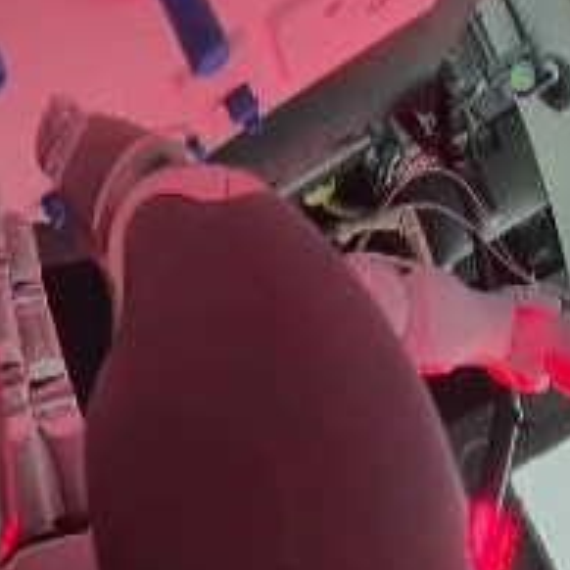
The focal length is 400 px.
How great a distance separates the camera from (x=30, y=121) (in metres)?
0.159

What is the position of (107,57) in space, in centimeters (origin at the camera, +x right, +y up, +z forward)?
(-7.7, 8.8, 16.1)

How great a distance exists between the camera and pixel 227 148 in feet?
1.358

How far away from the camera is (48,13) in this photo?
0.114 meters

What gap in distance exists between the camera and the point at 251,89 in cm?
27.4

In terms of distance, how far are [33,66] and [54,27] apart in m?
0.019

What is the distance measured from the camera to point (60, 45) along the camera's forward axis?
0.434 feet

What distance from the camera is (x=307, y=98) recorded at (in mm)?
419

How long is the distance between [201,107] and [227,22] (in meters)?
0.080

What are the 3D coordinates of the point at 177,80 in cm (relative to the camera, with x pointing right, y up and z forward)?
(-5.9, 10.0, 22.4)

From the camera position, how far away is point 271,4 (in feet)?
0.690

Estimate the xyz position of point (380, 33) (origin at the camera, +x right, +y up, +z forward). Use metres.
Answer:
(0.100, 0.182, 0.353)

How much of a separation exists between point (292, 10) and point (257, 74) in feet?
0.211

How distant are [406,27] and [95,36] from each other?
340 millimetres

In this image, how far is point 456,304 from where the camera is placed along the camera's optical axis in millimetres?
506

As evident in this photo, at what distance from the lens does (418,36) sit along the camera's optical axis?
43.3cm
